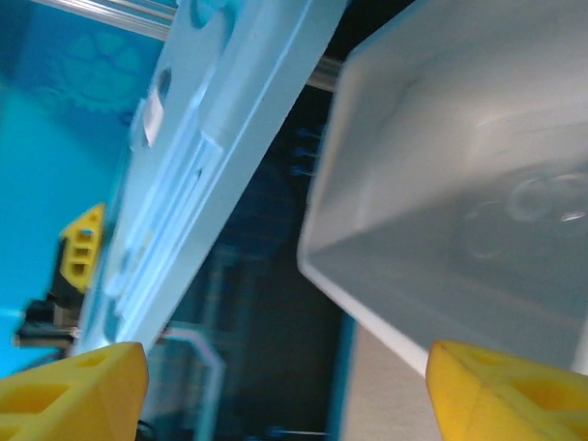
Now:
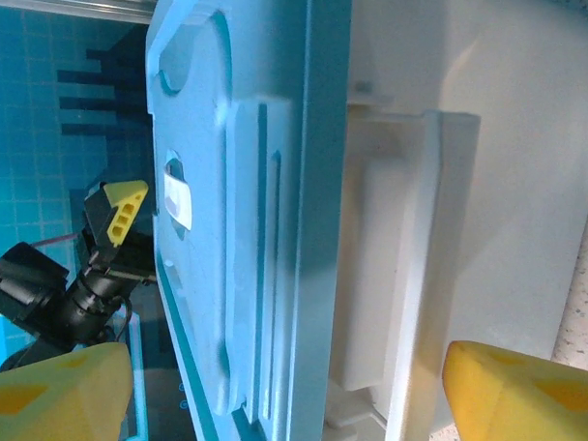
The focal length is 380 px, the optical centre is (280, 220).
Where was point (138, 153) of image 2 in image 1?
[262, 194]
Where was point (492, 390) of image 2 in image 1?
on the gripper
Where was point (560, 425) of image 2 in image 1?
on the gripper
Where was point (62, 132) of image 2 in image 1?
hidden
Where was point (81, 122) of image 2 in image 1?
hidden
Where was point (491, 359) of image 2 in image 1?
on the gripper
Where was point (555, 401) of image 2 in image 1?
on the gripper
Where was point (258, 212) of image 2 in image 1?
moved
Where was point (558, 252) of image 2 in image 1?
out of view
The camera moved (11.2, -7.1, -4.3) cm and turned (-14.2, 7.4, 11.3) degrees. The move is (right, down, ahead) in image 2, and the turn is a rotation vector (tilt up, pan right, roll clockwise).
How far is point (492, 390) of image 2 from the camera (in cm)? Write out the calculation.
In image 1: it moves with the camera, so can't triangulate
Depth by eye ≈ 7.3 cm
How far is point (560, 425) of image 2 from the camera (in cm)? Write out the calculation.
In image 1: it moves with the camera, so can't triangulate
Depth by eye ≈ 5.6 cm
